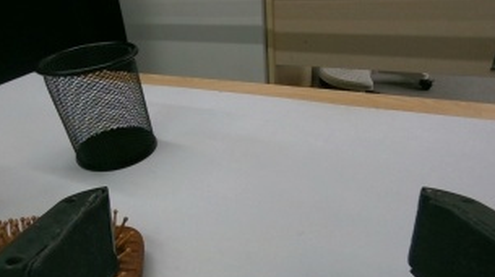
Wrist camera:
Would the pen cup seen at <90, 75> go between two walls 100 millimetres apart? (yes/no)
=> yes
